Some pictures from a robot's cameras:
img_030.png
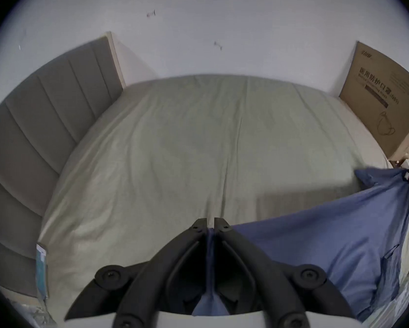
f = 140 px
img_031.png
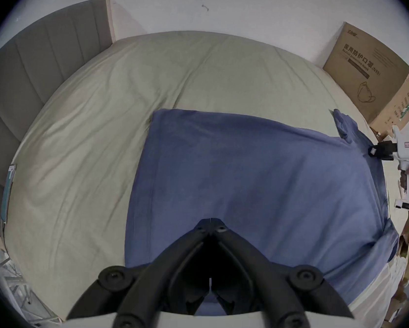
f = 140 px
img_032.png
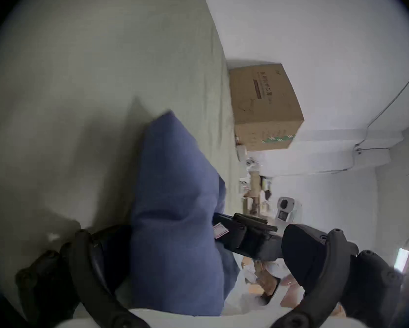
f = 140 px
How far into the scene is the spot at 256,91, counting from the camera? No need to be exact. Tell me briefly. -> Roughly 907 millimetres.
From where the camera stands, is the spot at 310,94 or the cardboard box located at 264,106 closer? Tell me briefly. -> The cardboard box located at 264,106 is nearer the lens.
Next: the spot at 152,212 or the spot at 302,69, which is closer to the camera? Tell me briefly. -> The nearer one is the spot at 152,212.
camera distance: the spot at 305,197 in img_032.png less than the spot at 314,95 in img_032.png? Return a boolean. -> False
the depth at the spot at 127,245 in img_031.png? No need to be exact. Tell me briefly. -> Somewhere near 127 millimetres.
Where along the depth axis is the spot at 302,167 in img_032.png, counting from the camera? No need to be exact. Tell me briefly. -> The depth is 2670 millimetres.
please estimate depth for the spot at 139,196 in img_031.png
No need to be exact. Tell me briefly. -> Approximately 155 millimetres.
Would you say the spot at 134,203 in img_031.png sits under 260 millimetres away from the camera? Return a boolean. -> True
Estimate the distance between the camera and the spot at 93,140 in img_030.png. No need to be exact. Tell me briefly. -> It's 408 millimetres away.
